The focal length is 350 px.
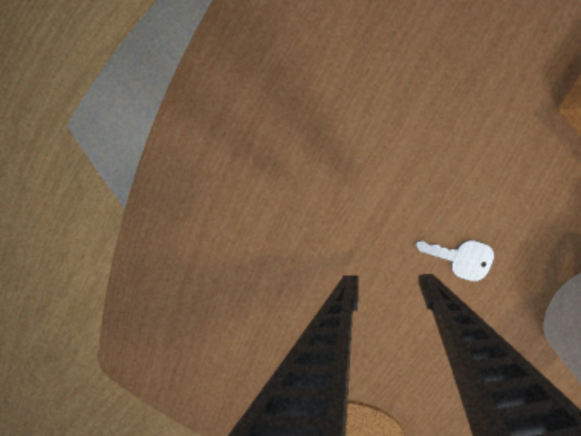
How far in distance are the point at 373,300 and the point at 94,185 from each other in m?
1.226

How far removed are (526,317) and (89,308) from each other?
1537 mm

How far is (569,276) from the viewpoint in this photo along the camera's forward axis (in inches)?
7.15

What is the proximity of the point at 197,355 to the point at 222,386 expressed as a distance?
0.032m

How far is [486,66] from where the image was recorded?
167 millimetres

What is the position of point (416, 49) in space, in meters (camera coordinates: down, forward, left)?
(-0.097, 0.174, -0.068)

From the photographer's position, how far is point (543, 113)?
6.47 inches

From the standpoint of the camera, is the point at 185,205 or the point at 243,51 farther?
the point at 185,205

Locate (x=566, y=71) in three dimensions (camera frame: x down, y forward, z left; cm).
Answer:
(-9.3, 15.4, -16.4)

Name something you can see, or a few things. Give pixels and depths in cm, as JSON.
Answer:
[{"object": "key", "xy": [464, 257], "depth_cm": 19.3}]

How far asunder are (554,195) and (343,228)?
137mm

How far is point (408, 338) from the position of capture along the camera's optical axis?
0.216m

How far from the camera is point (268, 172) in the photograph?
21.0 cm

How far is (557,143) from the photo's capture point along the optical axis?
166 mm

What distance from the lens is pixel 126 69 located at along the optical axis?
216mm

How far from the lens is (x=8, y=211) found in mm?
1313
